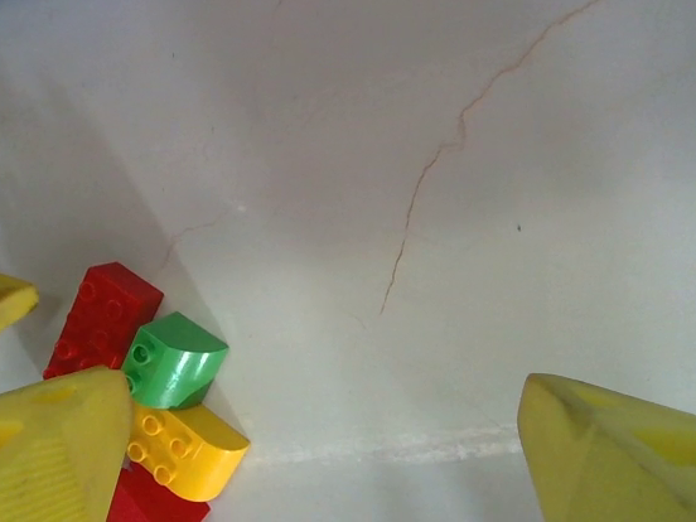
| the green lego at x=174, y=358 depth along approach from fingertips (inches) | 3.7 |
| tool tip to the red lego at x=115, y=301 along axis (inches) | 4.4 |
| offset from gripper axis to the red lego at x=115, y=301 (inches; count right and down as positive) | -3.7, 2.4 |
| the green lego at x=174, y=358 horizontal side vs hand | left |
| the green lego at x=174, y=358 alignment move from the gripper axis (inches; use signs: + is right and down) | -2.5, 3.0 |
